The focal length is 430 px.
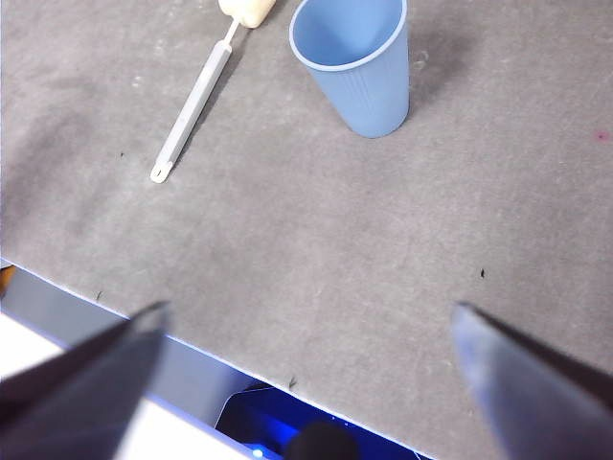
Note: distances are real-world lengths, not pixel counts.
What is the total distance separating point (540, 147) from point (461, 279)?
0.389 feet

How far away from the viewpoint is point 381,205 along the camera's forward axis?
1.163 ft

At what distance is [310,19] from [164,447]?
0.347m

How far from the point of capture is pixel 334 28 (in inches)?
13.11

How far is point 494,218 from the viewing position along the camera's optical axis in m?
0.321

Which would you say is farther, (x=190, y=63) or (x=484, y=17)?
(x=190, y=63)

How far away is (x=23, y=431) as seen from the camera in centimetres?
6.3

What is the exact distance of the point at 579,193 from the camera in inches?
12.10

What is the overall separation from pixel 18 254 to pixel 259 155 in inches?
11.70

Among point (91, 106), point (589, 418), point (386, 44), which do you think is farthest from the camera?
point (91, 106)

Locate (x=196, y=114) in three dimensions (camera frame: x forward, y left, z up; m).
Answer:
(0.453, 0.123, 0.120)

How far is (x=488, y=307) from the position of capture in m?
0.301

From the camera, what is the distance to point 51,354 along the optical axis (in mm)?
413

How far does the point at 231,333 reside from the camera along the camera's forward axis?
0.359m

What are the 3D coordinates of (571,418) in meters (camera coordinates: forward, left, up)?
(0.071, -0.042, -0.031)

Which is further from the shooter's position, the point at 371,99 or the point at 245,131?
the point at 245,131

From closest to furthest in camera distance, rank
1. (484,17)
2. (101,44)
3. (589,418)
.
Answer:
(589,418), (484,17), (101,44)

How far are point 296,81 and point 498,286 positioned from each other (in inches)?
10.63

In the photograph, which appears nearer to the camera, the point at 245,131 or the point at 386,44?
the point at 386,44

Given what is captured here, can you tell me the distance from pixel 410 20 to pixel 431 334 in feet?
0.958

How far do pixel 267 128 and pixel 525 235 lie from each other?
0.249 meters

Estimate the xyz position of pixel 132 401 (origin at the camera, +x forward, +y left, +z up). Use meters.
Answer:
(0.091, 0.038, -0.036)

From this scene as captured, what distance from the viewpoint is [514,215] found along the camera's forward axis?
1.040 feet
